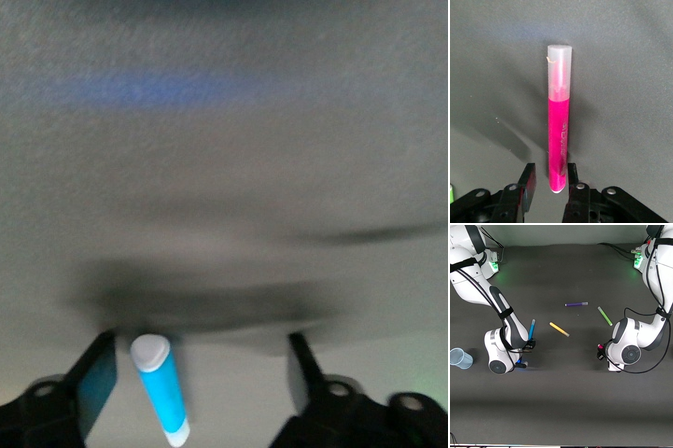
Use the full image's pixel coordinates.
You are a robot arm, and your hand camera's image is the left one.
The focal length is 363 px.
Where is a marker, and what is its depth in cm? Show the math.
Position in the image: (160, 387)
Edge pixels: (147, 396), (180, 384)
Span in pixels = √((180 - 147)² + (396 - 384)²) = 35 px
Physical span ≈ 1.4 cm
Depth = focal length · physical span / span in pixels = 363 · 1.4 / 35 = 14.5 cm
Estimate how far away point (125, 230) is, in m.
0.100
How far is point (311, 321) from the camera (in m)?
0.137
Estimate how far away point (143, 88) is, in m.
0.071
